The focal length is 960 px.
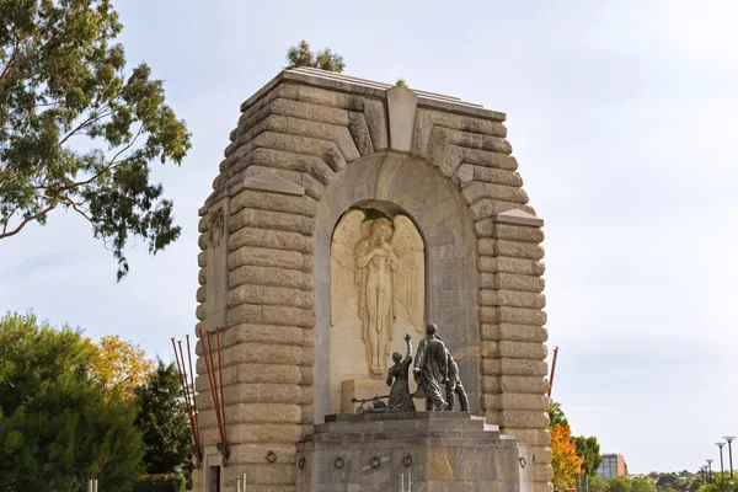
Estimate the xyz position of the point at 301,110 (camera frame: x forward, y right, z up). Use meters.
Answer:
(20.41, -1.43, 2.89)

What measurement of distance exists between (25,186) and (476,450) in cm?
1398

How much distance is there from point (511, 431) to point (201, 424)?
22.0 feet

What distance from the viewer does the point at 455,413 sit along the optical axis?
696 inches

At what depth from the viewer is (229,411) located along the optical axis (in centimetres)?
1878

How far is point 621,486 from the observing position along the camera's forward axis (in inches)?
2416

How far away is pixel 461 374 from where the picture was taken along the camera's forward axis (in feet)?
71.0

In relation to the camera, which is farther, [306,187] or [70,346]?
[70,346]

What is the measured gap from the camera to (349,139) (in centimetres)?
2089

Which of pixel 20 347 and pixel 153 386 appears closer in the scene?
pixel 20 347

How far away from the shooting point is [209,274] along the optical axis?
20500mm

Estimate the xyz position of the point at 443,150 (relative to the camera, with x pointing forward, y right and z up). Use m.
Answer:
(21.95, 1.71, 2.18)

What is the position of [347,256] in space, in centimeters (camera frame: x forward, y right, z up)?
(2167, -49, -24)

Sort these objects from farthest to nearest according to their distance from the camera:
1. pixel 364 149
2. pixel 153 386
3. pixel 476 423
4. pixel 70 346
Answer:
pixel 153 386 → pixel 70 346 → pixel 364 149 → pixel 476 423

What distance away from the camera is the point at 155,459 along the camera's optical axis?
106 ft

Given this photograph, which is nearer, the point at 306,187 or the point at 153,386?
the point at 306,187

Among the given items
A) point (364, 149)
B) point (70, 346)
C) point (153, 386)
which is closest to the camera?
point (364, 149)

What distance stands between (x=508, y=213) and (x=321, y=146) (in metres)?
4.75

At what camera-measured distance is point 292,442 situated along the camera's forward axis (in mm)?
18688

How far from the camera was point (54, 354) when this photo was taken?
24.7 meters

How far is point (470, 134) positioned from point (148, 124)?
10831 millimetres

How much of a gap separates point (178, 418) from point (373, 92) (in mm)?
16406

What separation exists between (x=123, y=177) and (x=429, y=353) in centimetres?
1321
